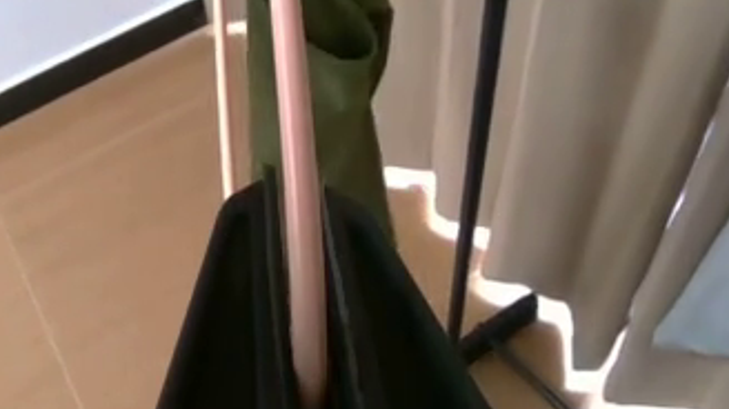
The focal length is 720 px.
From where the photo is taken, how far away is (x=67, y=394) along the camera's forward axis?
1335mm

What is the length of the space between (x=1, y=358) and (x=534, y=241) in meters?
1.084

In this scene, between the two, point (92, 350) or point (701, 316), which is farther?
point (92, 350)

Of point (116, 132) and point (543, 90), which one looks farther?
point (116, 132)

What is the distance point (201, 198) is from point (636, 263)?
975mm

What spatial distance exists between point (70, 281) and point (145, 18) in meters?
0.878

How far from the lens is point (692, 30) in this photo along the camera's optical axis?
76.8 cm

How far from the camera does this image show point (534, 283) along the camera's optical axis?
1.372 meters

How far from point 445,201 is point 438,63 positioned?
338mm

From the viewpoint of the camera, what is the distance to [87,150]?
1.798m

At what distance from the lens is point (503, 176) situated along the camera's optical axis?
47.61 inches

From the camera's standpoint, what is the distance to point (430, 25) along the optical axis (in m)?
1.151

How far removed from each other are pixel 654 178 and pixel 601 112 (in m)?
0.143

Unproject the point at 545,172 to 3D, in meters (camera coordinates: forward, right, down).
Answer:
(1.160, 0.270, -0.048)

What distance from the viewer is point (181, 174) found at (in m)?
1.715

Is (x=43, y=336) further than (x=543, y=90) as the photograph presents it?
Yes

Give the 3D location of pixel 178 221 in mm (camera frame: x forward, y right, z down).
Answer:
(1620, -430, 38)

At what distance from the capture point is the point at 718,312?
2.959 feet

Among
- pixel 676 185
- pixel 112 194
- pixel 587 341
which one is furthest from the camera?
pixel 112 194

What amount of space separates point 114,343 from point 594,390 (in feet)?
2.975

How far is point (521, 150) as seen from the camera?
1134 mm

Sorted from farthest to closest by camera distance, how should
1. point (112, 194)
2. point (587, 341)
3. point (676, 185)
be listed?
point (112, 194) > point (587, 341) > point (676, 185)

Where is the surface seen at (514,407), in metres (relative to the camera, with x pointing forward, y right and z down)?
(1.280, 0.253, 0.352)
